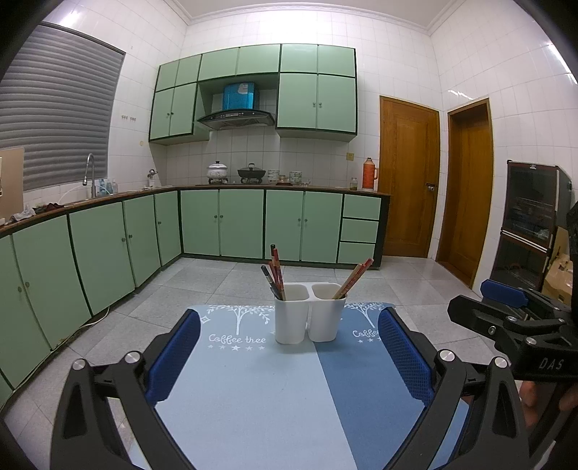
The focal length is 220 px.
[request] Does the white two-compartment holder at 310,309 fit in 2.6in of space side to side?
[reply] no
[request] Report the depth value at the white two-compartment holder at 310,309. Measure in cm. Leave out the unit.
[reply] 44.3
